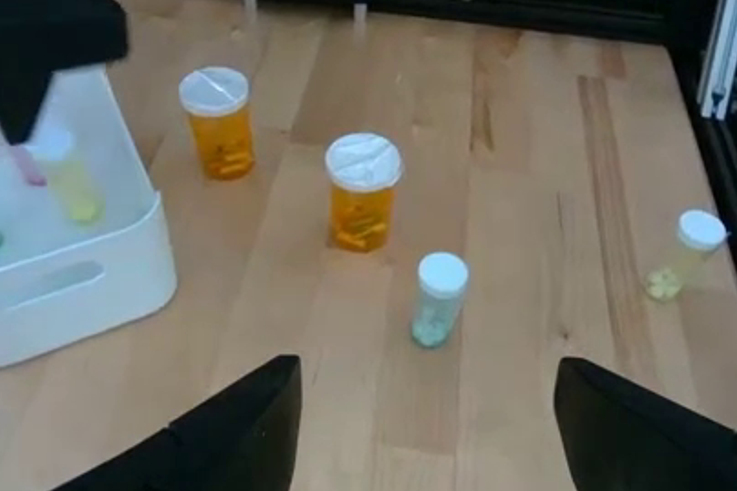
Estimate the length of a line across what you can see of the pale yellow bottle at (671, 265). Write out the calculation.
Physical span ~ 6.4 cm
Opposite edges: (648, 293), (712, 216)
Span in pixels = sqrt((712 - 648)**2 + (293 - 216)**2) = 100 px
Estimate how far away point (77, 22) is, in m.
0.221
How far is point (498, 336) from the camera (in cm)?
36.5
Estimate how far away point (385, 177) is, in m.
0.349
